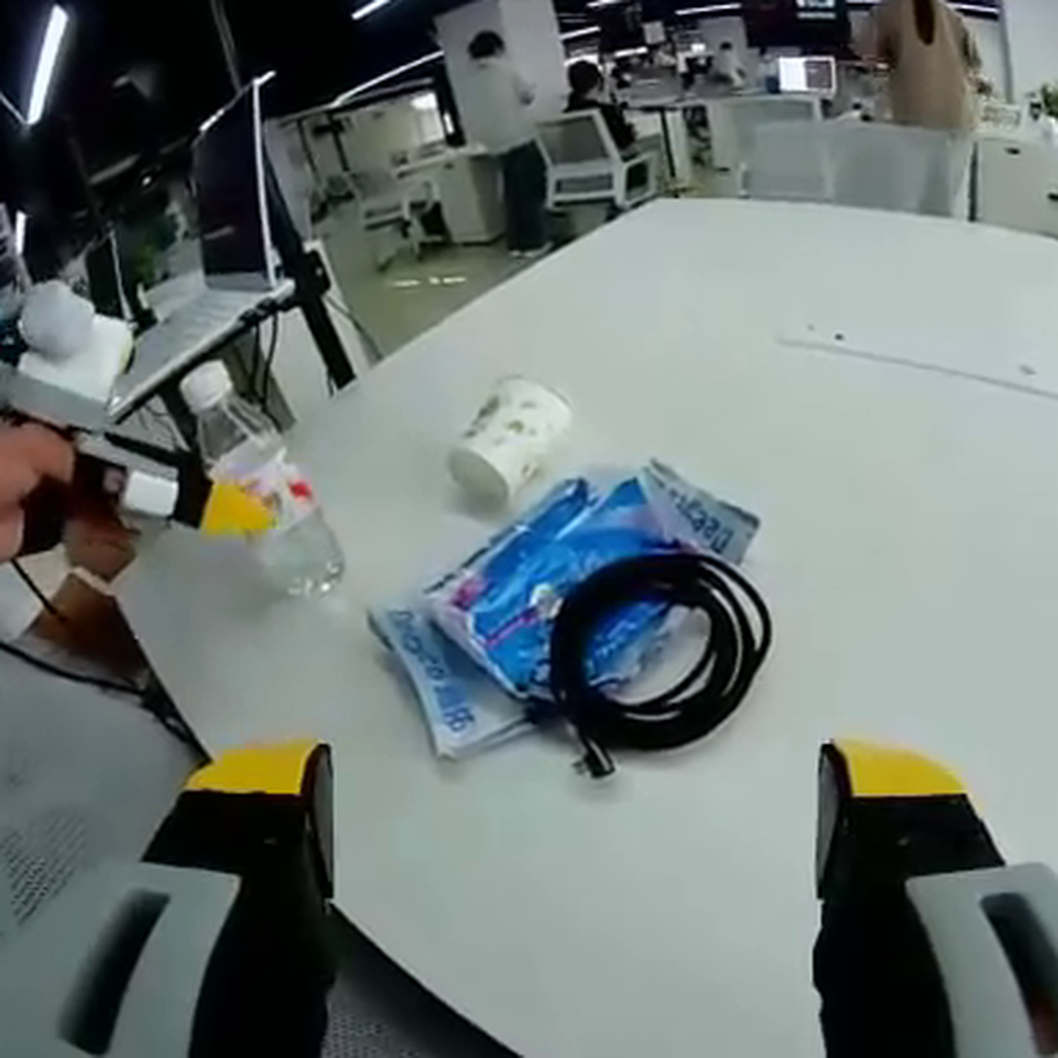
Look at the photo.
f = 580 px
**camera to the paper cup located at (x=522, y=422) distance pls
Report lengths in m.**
0.410 m

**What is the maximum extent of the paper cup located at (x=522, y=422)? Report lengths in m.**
0.097 m

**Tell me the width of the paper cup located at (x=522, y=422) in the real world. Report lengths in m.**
0.058 m

